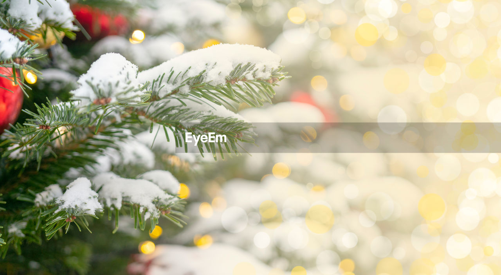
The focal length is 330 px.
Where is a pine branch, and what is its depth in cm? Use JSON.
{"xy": [221, 92], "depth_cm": 31.3}
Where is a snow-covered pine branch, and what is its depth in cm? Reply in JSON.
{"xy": [218, 74], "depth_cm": 29.5}
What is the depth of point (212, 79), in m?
0.294
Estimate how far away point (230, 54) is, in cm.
30.9
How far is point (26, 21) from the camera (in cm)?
31.5
